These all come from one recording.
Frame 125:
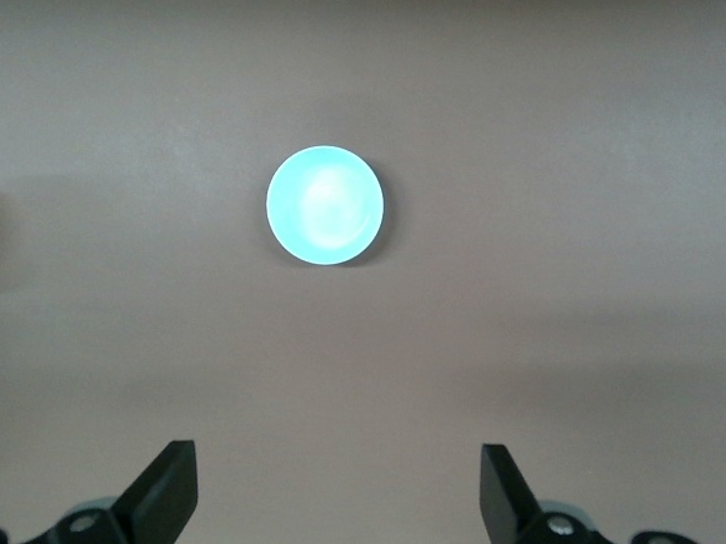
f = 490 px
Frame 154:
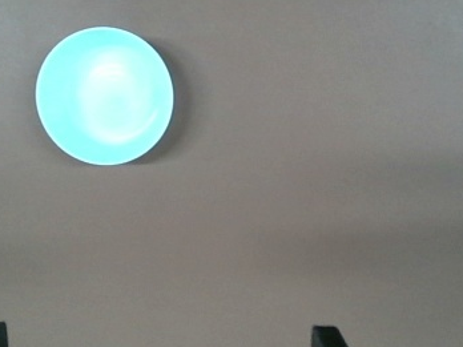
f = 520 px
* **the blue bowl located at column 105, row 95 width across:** 12.5 centimeters
